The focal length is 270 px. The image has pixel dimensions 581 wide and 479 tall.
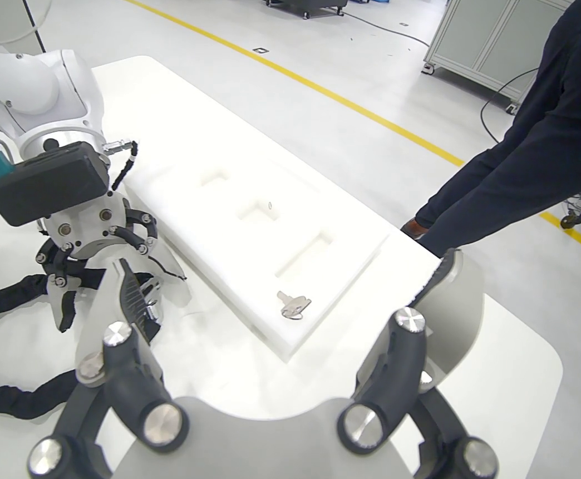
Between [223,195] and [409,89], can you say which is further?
[409,89]

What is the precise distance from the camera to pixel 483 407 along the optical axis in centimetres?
27.2

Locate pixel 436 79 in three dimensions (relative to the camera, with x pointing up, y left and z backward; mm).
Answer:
(1477, -1337, -2482)

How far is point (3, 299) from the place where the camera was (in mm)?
253

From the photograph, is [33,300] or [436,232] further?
[436,232]

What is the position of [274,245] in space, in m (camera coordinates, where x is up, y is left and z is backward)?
(-0.009, 0.024, -0.317)

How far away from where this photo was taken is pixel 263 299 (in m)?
0.269

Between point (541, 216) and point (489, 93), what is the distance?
1.686 m

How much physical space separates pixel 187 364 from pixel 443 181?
1667 millimetres

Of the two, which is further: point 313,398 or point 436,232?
point 436,232

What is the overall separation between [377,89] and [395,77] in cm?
38.3

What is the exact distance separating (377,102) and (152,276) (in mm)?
2163

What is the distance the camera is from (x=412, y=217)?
4.342ft

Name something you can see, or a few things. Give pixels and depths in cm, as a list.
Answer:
- foam tray (262, 248): 31.1 cm
- key (293, 306): 24.0 cm

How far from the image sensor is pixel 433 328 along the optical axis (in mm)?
93

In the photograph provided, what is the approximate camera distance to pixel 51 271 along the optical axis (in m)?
0.227

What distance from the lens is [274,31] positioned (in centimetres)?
265.5

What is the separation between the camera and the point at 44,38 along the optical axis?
2108 mm
